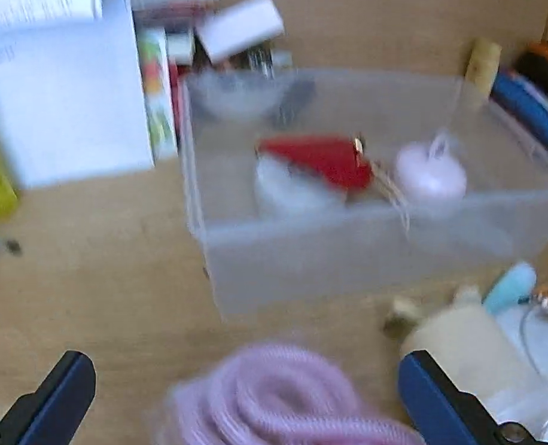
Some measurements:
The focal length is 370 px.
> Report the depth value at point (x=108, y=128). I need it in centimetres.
26.7 centimetres.
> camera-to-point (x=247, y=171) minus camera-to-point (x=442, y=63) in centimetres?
-13.1 centimetres.
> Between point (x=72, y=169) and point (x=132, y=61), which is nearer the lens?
Point (x=132, y=61).
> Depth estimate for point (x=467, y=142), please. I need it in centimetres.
31.2 centimetres.
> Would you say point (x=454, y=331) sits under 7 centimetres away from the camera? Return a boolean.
False
